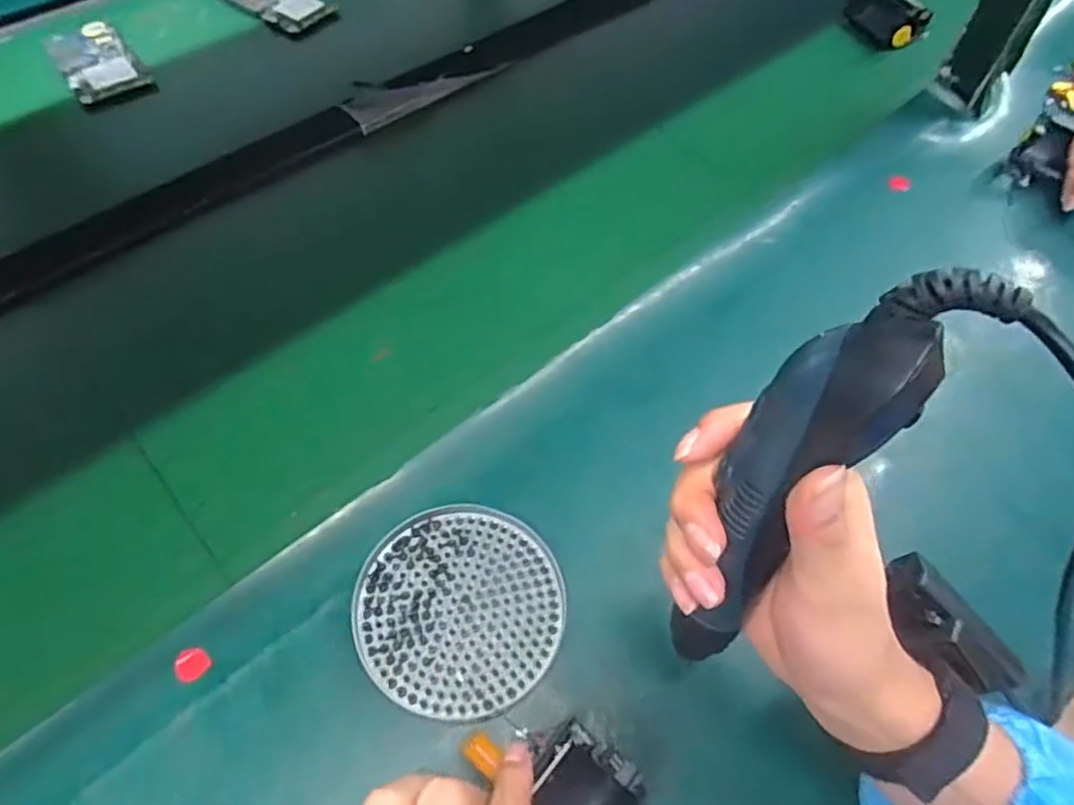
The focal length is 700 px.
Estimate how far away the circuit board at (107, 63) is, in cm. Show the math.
Endpoints: (46, 43), (153, 85)
Real span ≈ 10.8 cm
Span in the image = √((153 - 46)² + (85 - 43)²) = 115 px
Depth = focal length × real span / span in the image = 700 × 10.8 / 115 = 65.7 cm
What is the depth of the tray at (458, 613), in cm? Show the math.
Endpoints: (458, 504), (458, 722)
Real span ≈ 12.3 cm
Span in the image = 722 - 504 = 218 px
Depth = focal length × real span / span in the image = 700 × 12.3 / 218 = 39.5 cm
